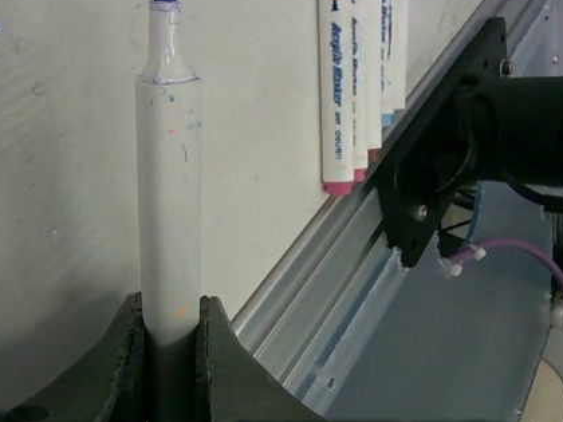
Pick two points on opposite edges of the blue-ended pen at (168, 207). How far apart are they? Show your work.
Actual size: about 1.2 cm
Opposite edges: (138, 207), (199, 207)
Size in the image = 199 - 138 = 61 px
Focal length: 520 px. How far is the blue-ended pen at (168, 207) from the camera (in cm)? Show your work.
Distance from the camera = focal length * actual size / size in the image = 520 * 1.2 / 61 = 10.2 cm
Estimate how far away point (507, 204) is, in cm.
47.5
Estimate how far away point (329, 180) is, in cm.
22.9
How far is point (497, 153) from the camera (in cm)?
28.7
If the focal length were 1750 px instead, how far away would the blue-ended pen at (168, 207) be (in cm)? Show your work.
Distance from the camera = focal length * actual size / size in the image = 1750 * 1.2 / 61 = 34.4 cm
